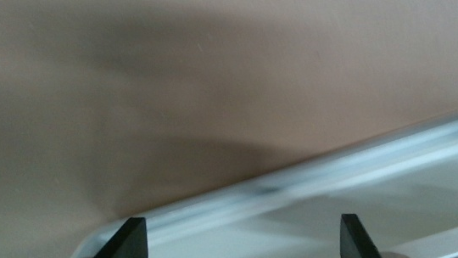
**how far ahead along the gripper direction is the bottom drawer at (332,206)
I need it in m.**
It's 0.051 m.

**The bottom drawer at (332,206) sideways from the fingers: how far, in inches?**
For the bottom drawer at (332,206): 2.1 in right.

